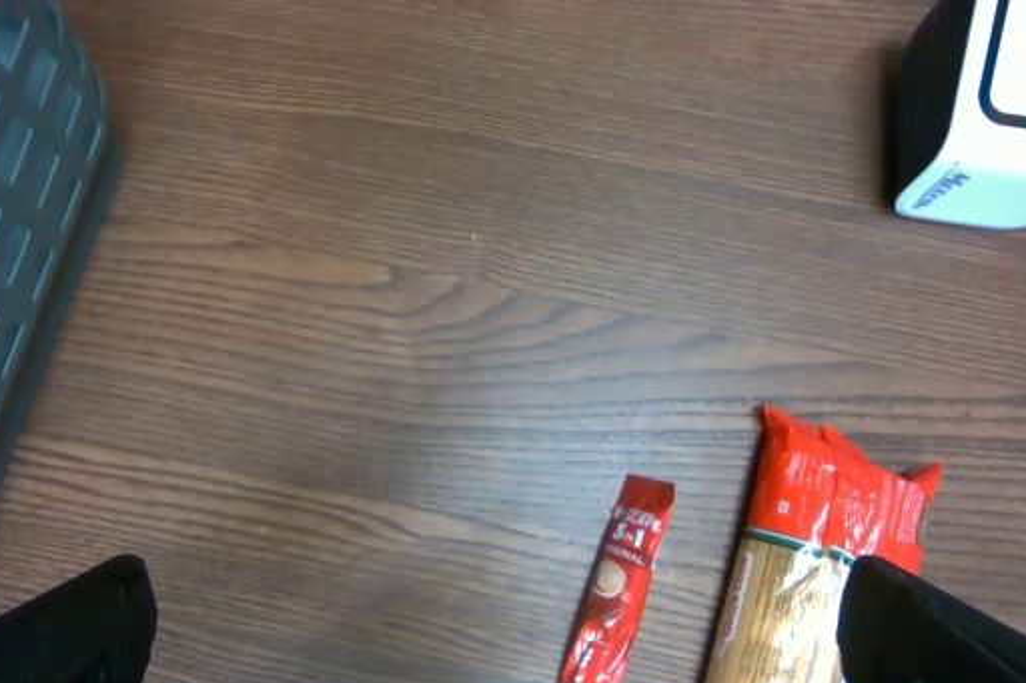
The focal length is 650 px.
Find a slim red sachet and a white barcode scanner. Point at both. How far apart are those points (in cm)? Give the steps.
Slim red sachet: pixel (594, 671), depth ≈ 30.5 cm
White barcode scanner: pixel (1008, 121), depth ≈ 32.1 cm
Gap across the image ≈ 33.9 cm
Depth gap = 32.1 − 30.5 = 1.6 cm
Total distance = √(gap across the image² + depth gap²) = √(33.9² + 1.6²) = 33.9 cm
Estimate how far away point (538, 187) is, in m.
0.371
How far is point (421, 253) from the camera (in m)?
0.358
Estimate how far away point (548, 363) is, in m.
0.348
